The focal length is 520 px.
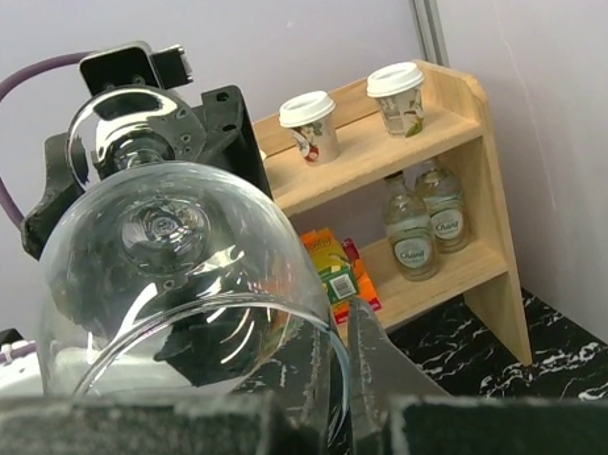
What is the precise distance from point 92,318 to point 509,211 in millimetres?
841

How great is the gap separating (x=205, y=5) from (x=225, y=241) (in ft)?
2.23

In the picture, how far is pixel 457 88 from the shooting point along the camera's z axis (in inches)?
25.19

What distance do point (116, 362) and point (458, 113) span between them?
60.4cm

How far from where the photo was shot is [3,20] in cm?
69.2

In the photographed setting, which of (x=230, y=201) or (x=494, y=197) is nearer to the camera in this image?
(x=230, y=201)

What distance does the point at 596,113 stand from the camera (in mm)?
589

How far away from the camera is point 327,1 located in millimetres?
785

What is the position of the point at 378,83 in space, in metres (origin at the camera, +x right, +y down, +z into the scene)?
(0.093, -0.179, 0.640)

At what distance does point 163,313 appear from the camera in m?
0.14

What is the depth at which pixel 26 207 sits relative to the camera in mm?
782

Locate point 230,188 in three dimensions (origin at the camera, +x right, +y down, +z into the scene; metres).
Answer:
(-0.022, -0.012, 0.161)

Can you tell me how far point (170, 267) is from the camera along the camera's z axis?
0.498ft

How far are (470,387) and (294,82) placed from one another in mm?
566

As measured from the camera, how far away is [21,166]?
0.76 metres

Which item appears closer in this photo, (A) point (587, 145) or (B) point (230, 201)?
(B) point (230, 201)

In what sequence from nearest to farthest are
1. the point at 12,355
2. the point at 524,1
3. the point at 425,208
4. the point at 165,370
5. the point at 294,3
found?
the point at 165,370
the point at 12,355
the point at 524,1
the point at 425,208
the point at 294,3

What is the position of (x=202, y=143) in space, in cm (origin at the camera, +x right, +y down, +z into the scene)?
(-5.8, -4.7, 30.1)

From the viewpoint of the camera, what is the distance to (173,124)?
1.027 ft

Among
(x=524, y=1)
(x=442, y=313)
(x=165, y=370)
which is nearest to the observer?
(x=165, y=370)

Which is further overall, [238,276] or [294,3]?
[294,3]

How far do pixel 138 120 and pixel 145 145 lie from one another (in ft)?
0.07

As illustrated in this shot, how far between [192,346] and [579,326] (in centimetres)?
86.5
